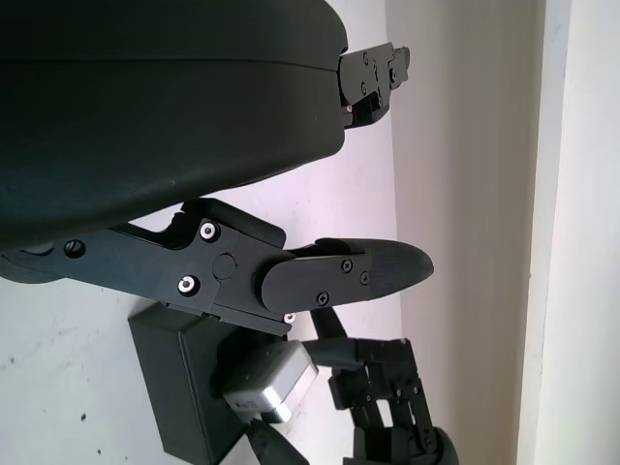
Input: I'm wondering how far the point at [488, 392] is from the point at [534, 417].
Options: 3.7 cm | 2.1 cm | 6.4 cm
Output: 6.4 cm
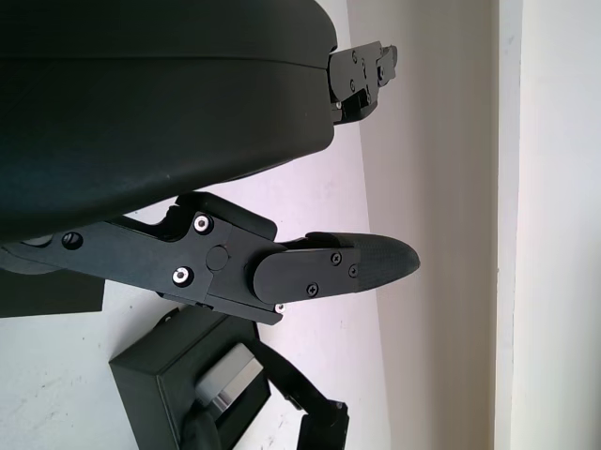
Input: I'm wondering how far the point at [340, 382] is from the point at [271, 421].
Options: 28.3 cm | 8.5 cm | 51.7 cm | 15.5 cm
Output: 15.5 cm
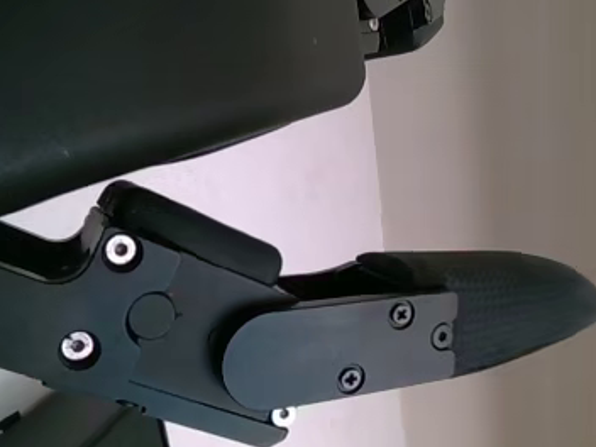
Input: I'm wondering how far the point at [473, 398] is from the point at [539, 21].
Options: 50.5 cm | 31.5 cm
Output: 31.5 cm
